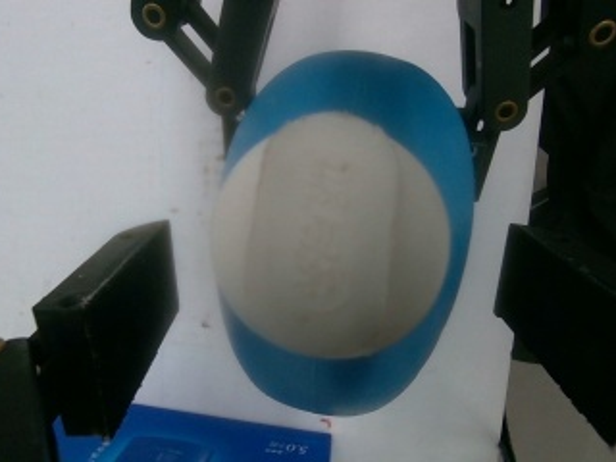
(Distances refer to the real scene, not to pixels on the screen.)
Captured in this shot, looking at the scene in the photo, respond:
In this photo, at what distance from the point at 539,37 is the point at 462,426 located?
13.33 inches

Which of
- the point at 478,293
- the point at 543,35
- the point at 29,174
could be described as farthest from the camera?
the point at 29,174

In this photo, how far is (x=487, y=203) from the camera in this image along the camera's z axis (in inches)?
13.03

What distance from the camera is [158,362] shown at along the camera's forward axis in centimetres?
37.4

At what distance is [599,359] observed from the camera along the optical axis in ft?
0.24

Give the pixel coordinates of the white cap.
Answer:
(330, 247)

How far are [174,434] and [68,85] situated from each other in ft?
1.02

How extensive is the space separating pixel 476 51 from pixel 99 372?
0.10m

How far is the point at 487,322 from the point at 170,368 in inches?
10.89

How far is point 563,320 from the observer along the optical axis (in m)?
0.08

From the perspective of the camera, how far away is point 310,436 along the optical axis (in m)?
0.36

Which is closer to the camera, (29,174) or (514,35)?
(514,35)

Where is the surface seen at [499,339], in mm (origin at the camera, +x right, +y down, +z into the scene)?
(155, 88, 343)

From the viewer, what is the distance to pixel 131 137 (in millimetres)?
352

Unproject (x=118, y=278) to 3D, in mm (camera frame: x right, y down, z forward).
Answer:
(-35, 9, 76)

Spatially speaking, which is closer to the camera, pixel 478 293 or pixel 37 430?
pixel 37 430

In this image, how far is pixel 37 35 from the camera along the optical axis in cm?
35.0

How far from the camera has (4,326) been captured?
0.39 m
